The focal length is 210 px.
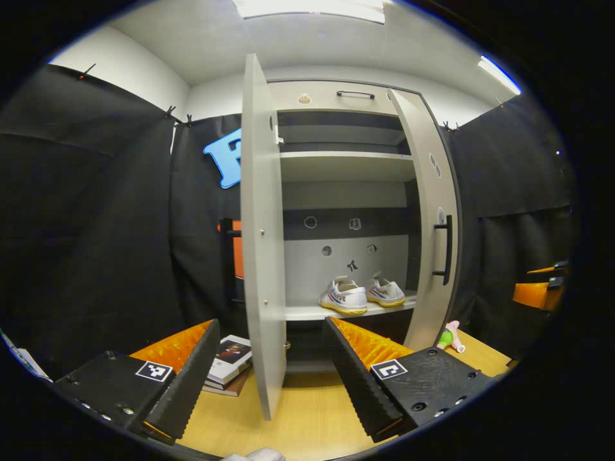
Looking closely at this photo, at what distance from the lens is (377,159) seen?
0.488 m

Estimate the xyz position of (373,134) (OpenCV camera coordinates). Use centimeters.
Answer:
(23.6, -36.3, 59.7)

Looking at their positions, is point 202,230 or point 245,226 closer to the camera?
point 245,226

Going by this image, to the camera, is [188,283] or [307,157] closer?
[307,157]

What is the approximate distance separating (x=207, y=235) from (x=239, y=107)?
41.23 inches

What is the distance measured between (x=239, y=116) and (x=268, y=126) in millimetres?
819

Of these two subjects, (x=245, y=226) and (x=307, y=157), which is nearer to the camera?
(x=245, y=226)

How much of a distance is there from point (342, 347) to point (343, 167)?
1.739 ft

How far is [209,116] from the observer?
2.946 ft

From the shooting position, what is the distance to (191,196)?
826 millimetres

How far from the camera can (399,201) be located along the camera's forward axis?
0.717 m

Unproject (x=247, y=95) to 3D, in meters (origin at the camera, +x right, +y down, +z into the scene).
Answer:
(-0.066, -0.197, 0.198)

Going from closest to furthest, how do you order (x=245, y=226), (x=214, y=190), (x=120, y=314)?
(x=245, y=226)
(x=120, y=314)
(x=214, y=190)

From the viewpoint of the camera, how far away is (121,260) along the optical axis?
1.684 feet

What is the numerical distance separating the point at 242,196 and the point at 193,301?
2.919 ft

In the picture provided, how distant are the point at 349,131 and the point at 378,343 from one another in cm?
65.6

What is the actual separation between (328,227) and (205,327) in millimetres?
613

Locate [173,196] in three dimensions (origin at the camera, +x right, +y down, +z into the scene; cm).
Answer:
(-62.3, -19.1, 80.8)

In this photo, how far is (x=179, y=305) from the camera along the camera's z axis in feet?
2.521

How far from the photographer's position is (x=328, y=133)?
1.960ft

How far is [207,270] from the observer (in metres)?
0.828

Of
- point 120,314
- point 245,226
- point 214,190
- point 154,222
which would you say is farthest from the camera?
point 214,190

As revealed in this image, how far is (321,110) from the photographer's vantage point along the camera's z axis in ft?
1.488
